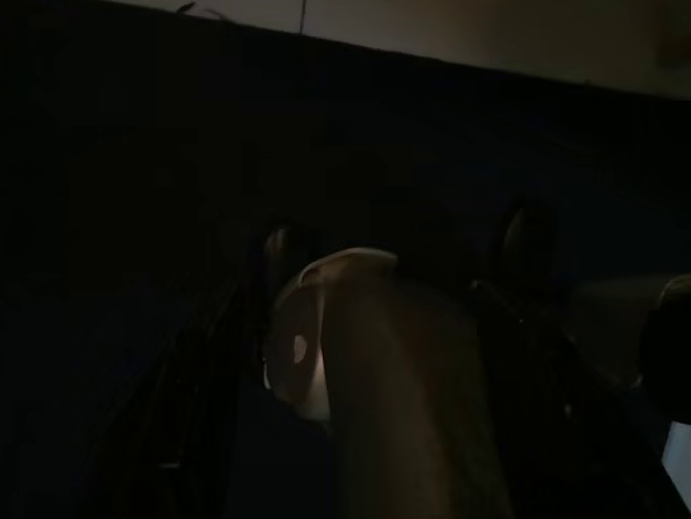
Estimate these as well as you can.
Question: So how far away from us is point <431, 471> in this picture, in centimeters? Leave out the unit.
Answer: 11.0

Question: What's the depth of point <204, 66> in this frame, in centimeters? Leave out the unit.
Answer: 54.4

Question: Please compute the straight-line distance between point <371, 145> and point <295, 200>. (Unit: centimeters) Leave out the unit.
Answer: 10.4

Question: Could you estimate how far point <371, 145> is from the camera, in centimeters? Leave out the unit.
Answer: 59.2

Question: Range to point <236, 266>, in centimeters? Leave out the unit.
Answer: 58.2

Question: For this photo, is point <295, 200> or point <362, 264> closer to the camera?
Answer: point <362, 264>

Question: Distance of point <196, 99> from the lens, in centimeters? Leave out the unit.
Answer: 54.7

